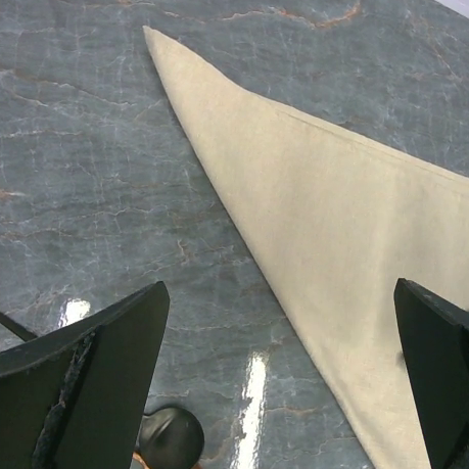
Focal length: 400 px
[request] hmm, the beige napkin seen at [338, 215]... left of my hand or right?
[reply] Right
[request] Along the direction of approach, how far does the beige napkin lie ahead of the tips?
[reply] 20.8cm
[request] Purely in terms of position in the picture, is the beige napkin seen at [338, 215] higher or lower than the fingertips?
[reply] Higher
